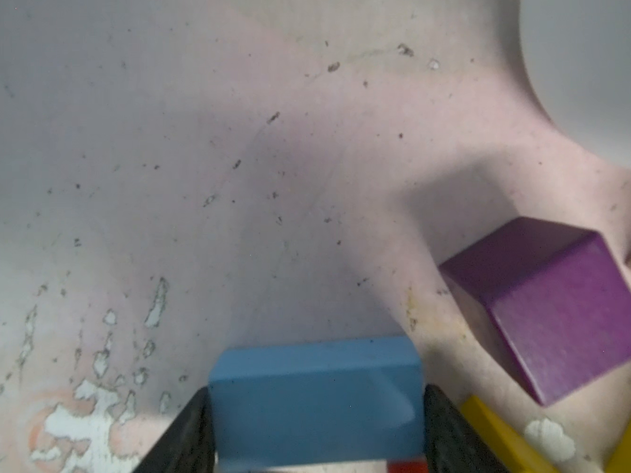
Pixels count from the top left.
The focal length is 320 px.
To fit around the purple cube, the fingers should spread 3 cm.
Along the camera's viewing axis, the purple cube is 7 cm out.
